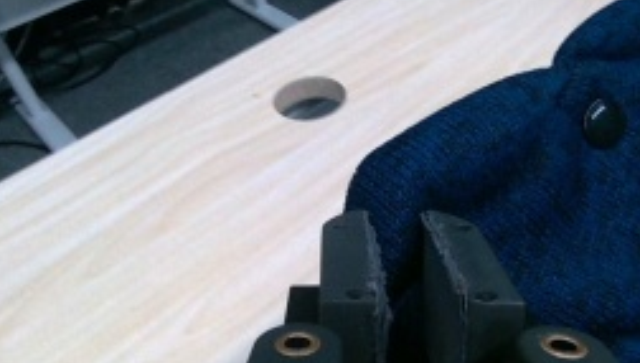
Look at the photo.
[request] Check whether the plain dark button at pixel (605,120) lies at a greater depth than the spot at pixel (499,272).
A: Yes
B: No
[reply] A
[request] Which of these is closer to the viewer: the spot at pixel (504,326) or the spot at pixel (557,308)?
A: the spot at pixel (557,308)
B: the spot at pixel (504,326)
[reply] B
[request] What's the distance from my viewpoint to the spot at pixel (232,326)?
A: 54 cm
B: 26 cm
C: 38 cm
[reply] B
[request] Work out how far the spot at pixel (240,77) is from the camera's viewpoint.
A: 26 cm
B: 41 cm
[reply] B
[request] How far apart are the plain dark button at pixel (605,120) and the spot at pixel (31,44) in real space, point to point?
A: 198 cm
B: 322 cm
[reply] A
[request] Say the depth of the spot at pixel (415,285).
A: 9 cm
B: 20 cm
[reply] A
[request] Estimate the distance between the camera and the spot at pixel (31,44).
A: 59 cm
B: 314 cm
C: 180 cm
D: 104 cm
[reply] C
